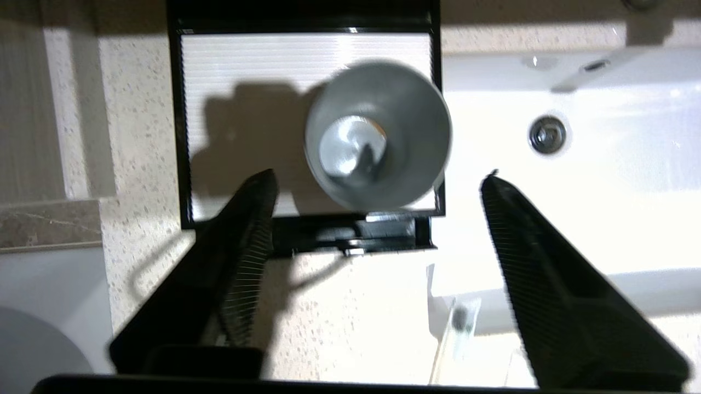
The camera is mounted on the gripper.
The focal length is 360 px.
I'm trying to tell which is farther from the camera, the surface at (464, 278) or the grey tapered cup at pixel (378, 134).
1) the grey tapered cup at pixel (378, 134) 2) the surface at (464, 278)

2

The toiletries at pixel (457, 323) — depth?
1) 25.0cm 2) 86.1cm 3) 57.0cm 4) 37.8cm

4

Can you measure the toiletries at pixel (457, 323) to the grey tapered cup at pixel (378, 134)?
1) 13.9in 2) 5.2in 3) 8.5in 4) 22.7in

3

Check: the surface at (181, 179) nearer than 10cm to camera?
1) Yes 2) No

2

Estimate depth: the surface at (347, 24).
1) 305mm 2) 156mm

1

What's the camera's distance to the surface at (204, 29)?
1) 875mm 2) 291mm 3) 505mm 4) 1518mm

2

